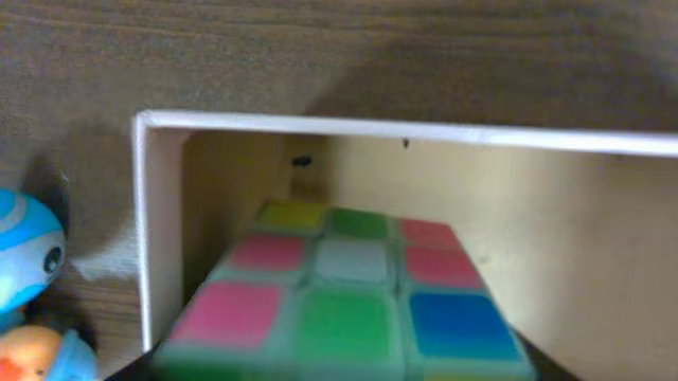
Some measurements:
camera-to-spot at pixel 400,86 distance (centimeters): 15.2
the spot at pixel 474,163 distance from the spot at pixel 116,46 (centimeters): 18.0
the spot at pixel 116,46 depth from viewpoint (centimeters): 16.7
the spot at pixel 493,157 distance to camera (centimeters): 15.2
depth reading for the spot at pixel 550,188 (centimeters): 15.1
